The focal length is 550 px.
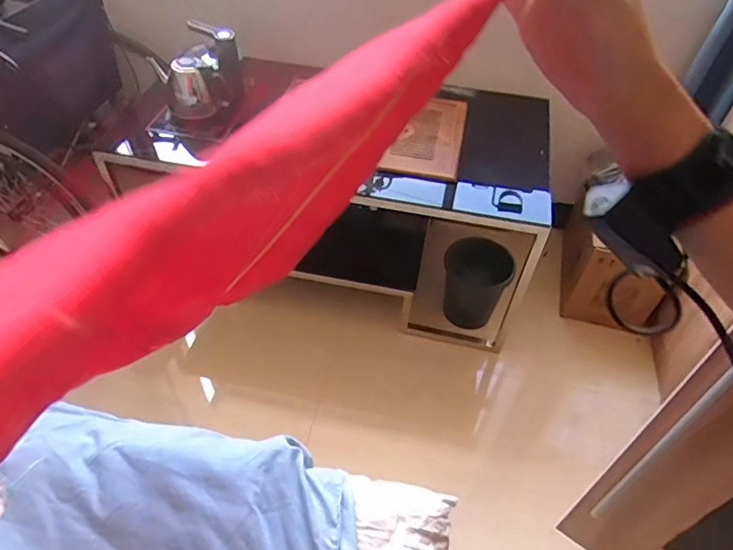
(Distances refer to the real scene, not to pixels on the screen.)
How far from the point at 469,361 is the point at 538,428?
1.056 feet

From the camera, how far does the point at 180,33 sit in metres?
1.83

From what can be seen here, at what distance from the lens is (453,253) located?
174.5cm

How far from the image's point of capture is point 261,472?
0.87 meters

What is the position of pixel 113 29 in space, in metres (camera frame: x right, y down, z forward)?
(-0.808, -0.786, 1.743)

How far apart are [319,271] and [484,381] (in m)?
0.64

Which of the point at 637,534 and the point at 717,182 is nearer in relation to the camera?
the point at 717,182

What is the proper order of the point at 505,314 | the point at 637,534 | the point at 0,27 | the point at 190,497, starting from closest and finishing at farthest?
the point at 190,497 < the point at 637,534 < the point at 0,27 < the point at 505,314

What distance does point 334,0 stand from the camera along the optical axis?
165.7cm

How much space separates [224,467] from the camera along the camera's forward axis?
0.86 metres

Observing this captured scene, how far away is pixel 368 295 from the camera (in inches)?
66.65

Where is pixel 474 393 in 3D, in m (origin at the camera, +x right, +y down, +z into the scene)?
(0.357, 0.394, 1.810)

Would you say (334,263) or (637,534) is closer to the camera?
(637,534)

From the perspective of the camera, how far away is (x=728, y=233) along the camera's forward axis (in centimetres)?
34.0

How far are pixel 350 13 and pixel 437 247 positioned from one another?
2.552 ft

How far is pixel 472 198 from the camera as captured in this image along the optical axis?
2358 mm

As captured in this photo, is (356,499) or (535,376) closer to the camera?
(356,499)

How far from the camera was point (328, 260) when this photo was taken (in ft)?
5.65

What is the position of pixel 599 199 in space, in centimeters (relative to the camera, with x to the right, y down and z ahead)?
(14.6, -4.7, 34.2)

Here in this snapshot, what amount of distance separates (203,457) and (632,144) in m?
0.78

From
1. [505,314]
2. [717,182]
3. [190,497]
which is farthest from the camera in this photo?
[505,314]

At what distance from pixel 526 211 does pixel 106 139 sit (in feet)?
5.57

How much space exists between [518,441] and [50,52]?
6.542ft
